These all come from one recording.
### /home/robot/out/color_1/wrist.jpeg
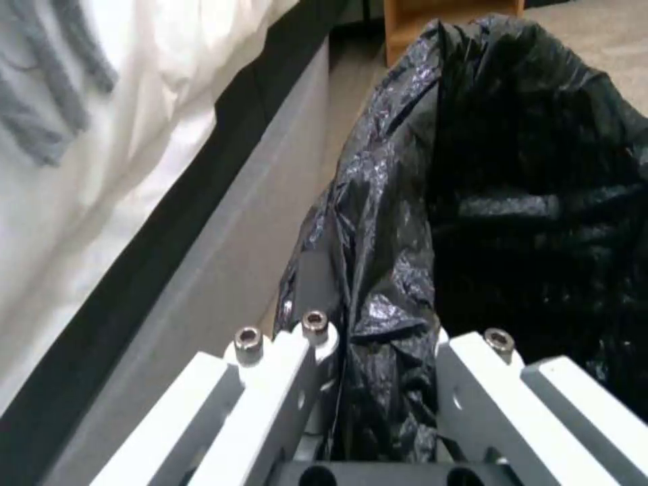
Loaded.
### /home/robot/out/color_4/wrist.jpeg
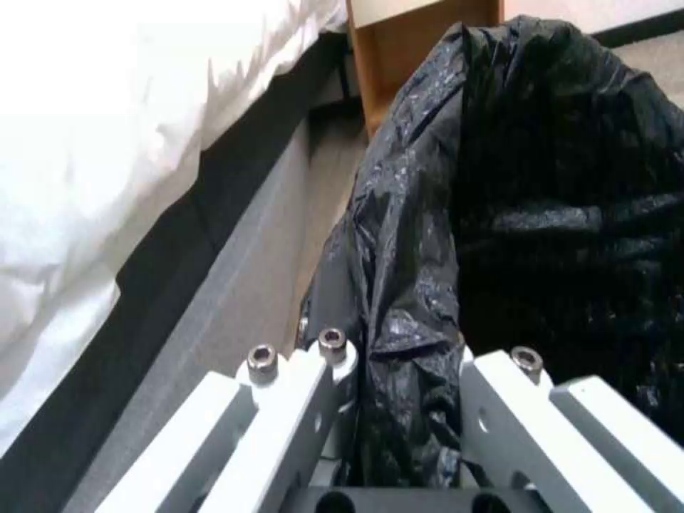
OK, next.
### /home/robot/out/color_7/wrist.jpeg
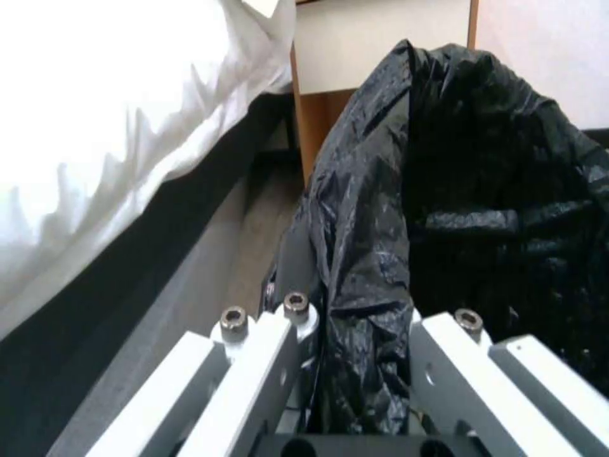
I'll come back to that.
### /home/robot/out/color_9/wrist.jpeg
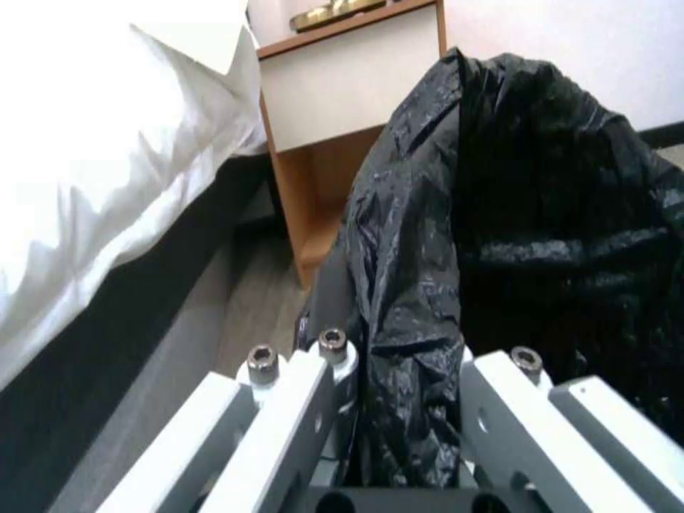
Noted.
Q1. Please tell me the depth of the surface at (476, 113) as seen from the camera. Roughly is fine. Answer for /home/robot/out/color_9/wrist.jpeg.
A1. 18 cm.

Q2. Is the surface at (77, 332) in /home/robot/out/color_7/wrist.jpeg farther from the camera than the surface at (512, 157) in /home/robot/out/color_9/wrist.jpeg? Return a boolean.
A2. True

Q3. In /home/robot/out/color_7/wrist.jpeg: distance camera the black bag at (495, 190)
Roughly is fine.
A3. 20 cm.

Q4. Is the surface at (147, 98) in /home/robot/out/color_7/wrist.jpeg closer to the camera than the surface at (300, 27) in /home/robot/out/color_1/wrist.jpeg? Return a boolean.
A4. True

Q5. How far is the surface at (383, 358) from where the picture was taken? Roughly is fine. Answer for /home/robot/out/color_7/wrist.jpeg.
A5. 10 cm.

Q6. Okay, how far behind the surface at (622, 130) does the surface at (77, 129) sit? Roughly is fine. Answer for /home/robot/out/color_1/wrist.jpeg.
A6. 6 cm.

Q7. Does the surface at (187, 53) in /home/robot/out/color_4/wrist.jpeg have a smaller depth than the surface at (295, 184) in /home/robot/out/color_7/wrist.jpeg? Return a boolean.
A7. True

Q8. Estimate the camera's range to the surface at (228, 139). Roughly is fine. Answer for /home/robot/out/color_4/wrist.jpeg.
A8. 51 cm.

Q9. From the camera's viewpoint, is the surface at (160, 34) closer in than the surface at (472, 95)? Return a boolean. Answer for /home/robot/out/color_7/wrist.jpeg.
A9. False

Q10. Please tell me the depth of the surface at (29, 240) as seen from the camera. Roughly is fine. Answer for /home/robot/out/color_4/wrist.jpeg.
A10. 22 cm.

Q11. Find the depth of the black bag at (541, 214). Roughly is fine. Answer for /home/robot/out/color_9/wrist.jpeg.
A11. 21 cm.

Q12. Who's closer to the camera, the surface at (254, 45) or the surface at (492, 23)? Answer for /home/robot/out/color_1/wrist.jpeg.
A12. The surface at (492, 23).

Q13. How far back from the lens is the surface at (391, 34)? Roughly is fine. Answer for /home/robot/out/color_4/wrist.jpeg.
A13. 116 cm.

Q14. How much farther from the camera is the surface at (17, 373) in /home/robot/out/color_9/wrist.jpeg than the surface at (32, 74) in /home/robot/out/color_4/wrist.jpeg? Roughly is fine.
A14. 4 cm.

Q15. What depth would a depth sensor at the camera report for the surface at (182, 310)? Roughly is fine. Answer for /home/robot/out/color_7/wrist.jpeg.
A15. 45 cm.

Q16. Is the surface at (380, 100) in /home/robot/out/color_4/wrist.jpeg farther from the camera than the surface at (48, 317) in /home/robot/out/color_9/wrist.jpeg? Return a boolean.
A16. True

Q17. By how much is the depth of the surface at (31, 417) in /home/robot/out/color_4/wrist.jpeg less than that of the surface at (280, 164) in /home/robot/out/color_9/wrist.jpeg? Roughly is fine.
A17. 53 cm.

